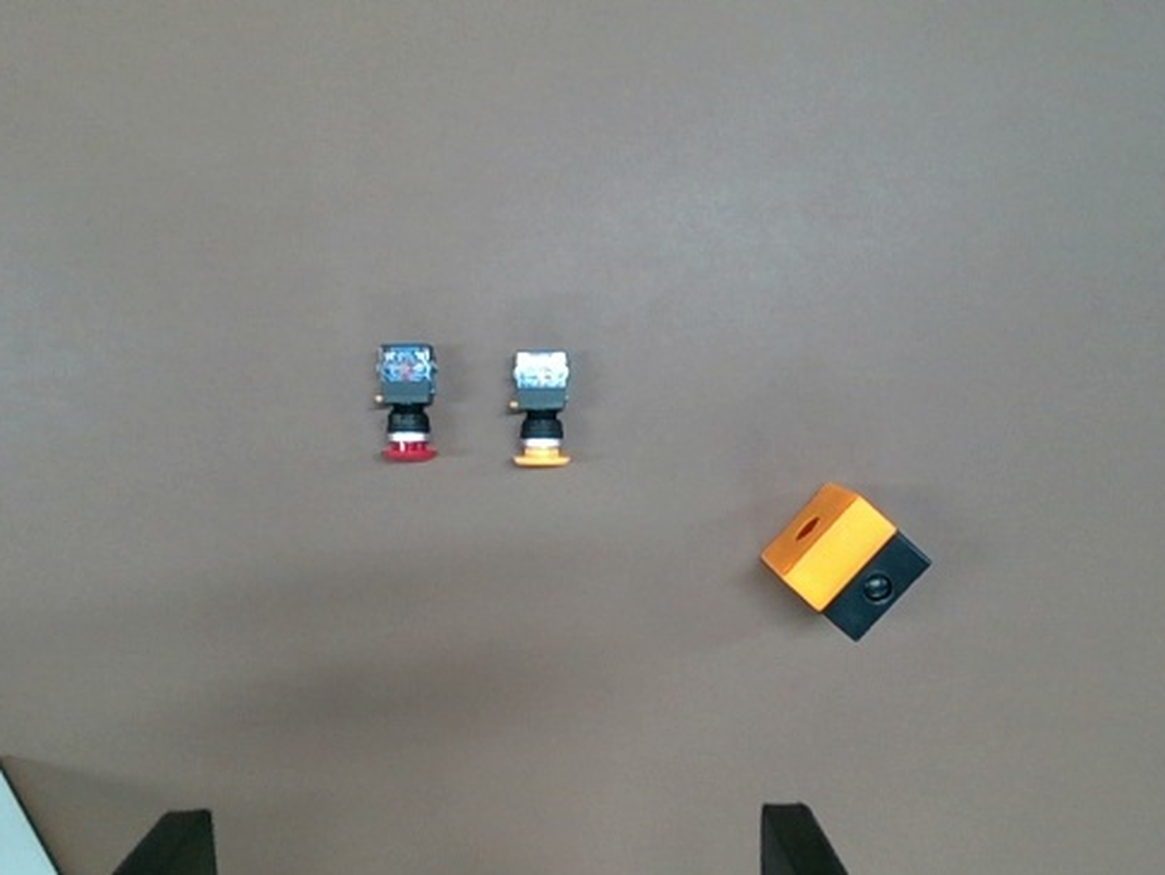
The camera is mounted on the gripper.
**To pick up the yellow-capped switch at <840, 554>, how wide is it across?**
83 millimetres

